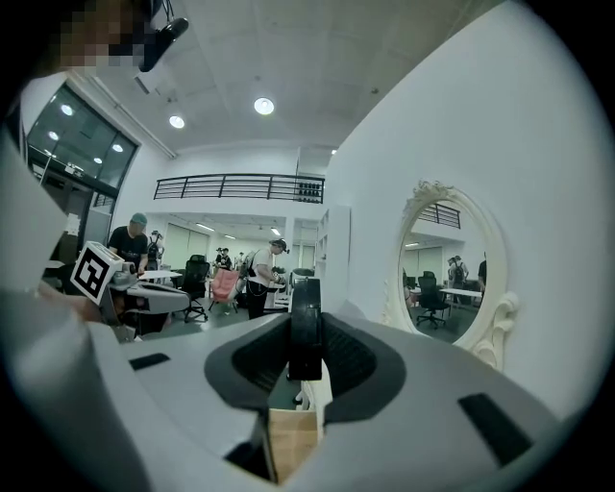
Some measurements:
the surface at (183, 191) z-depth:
381.8 centimeters
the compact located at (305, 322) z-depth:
10.0 centimeters
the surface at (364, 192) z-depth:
122.8 centimeters
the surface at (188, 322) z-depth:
187.0 centimeters
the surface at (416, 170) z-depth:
57.4 centimeters
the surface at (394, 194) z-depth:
77.4 centimeters
